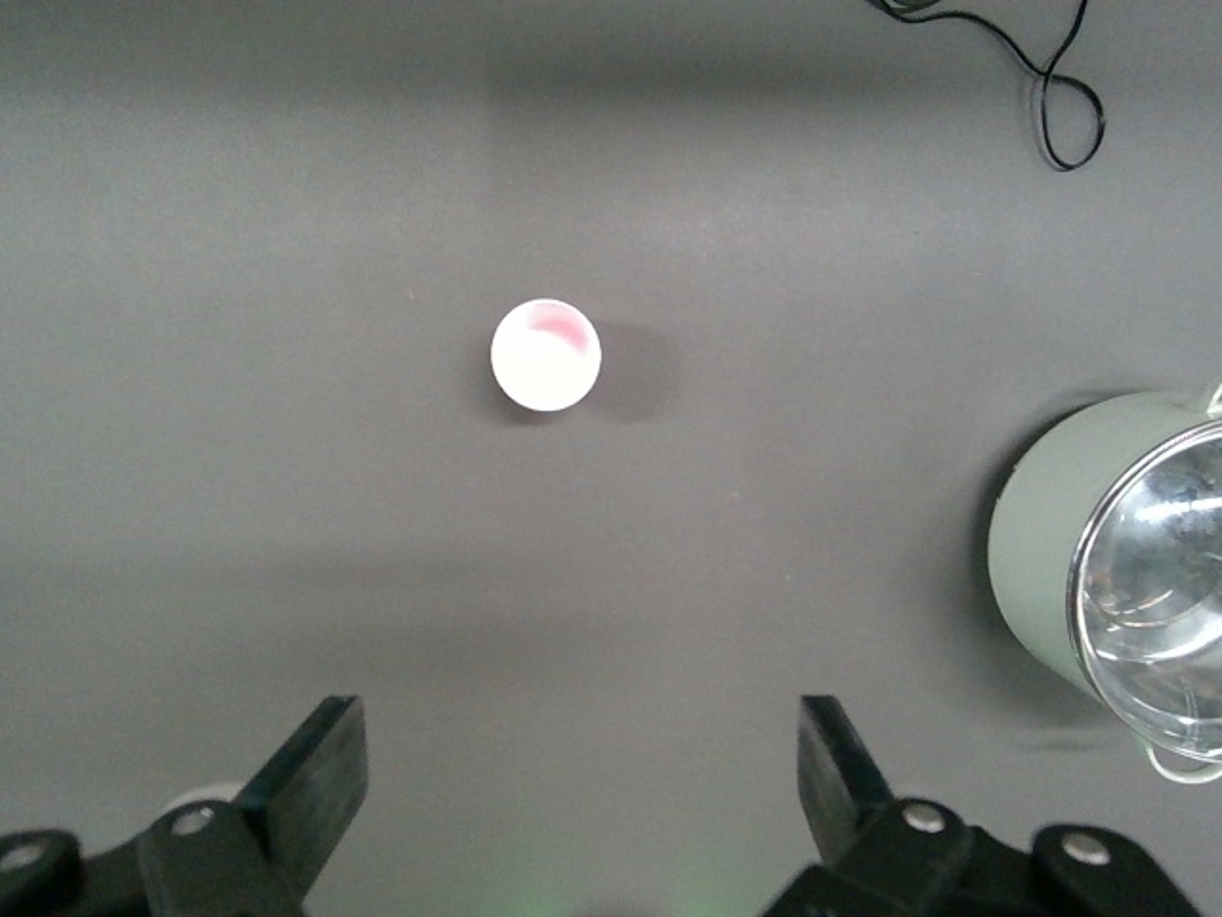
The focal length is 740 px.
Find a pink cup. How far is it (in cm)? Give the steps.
Pixel: (547, 354)
Edge pixels: (547, 298), (547, 411)
Span in the image = 411 - 298 = 113 px
Real span ~ 8.5 cm
Depth = focal length * real span / span in the image = 740 * 8.5 / 113 = 55.7 cm
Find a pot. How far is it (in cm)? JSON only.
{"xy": [1117, 574], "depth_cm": 60.6}
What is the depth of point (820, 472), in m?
0.610
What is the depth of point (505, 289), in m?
0.582
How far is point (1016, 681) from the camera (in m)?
0.643
